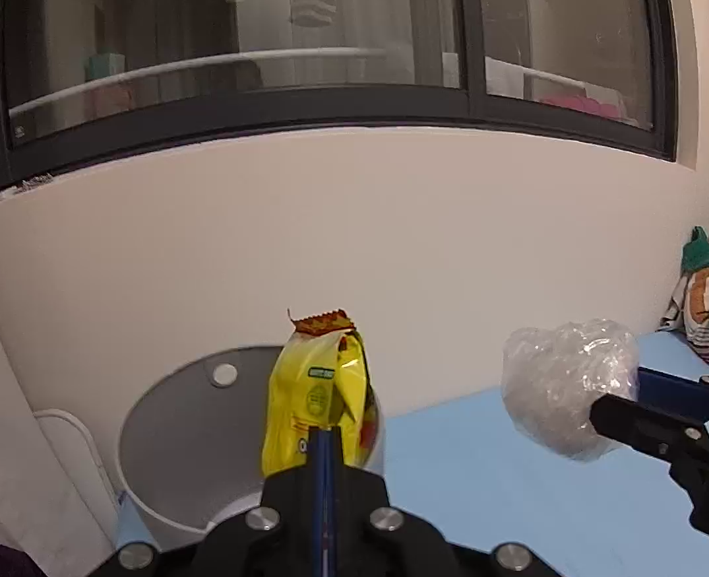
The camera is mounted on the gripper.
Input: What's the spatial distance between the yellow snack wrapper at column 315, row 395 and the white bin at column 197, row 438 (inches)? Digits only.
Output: 11.7
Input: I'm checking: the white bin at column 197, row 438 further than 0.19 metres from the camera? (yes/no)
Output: yes
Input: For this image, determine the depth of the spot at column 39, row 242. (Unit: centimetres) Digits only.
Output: 39.5
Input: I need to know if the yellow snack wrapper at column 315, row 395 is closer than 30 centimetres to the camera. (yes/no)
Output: yes
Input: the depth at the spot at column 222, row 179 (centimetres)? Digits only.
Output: 46.2
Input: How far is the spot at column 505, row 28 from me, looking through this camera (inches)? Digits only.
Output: 23.9
